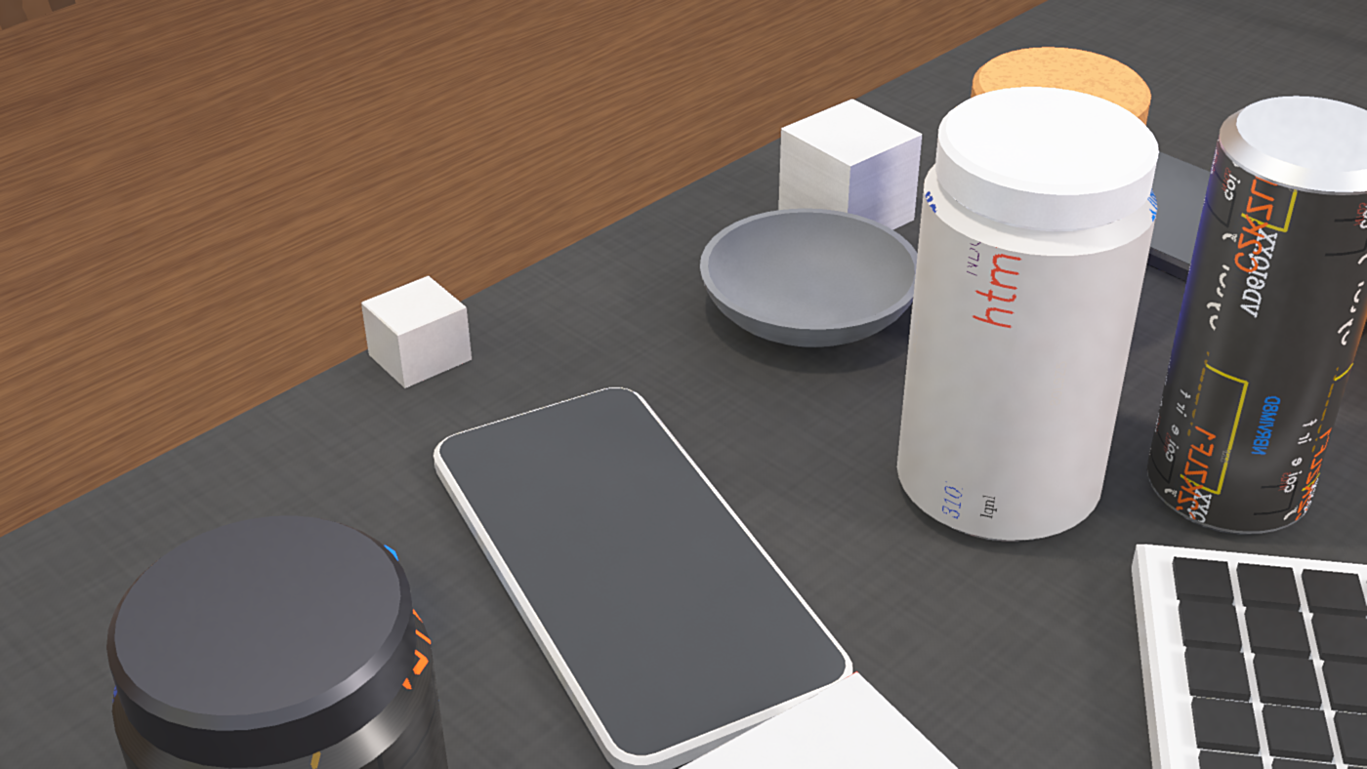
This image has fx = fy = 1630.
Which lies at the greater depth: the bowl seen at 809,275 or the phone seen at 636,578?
The bowl, by depth.
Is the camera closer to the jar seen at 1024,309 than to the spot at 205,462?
yes
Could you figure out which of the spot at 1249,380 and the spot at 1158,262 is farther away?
Probably the spot at 1158,262.
